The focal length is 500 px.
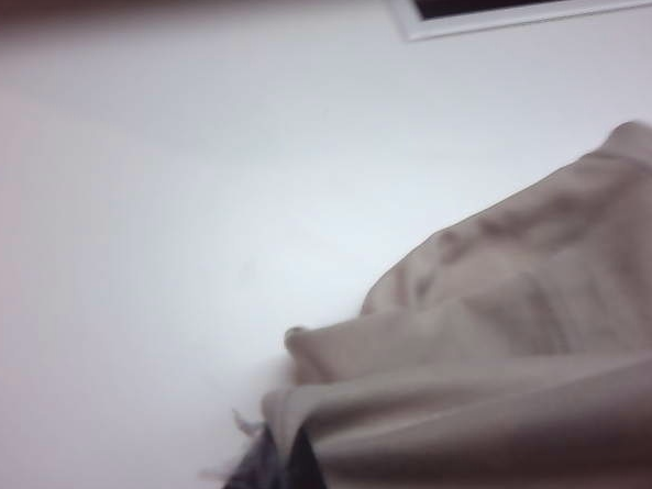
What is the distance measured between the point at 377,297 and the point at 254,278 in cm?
5.4

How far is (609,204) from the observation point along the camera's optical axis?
0.741 ft

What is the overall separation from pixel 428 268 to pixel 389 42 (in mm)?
142

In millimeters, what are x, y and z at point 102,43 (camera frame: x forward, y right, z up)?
(276, -122, 110)

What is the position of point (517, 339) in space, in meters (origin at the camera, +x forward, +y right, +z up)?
(0.198, 0.076, -0.038)

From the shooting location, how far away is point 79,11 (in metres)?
0.29

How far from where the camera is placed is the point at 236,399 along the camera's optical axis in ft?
0.63

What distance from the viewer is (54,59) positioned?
0.884 ft

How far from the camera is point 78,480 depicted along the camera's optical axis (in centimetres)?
17.9

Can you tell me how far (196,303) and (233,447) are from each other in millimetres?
60

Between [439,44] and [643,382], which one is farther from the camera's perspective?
[439,44]

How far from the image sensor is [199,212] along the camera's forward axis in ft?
0.75

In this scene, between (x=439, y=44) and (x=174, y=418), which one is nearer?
(x=174, y=418)

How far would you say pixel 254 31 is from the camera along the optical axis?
0.28m

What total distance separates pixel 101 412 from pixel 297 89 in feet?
0.58

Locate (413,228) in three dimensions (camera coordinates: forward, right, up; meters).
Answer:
(0.227, 0.040, 0.008)

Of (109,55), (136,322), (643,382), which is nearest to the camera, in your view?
(643,382)

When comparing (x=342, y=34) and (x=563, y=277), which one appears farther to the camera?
(x=342, y=34)

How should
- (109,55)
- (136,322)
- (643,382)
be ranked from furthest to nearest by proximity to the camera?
(109,55), (136,322), (643,382)

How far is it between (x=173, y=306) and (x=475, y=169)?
0.15 m

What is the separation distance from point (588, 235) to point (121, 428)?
20.9 cm

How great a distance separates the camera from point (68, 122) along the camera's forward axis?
9.88 inches

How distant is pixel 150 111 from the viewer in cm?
25.5
